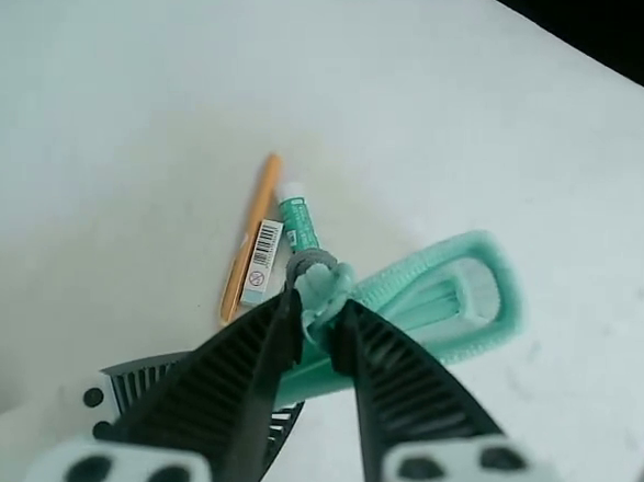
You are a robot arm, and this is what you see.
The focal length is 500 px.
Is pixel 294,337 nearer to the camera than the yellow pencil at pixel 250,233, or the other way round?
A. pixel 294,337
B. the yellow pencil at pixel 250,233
A
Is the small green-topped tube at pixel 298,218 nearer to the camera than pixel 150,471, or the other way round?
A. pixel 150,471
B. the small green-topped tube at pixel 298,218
A
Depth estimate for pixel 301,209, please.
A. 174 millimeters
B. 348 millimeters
B
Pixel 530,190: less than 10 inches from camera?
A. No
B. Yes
A
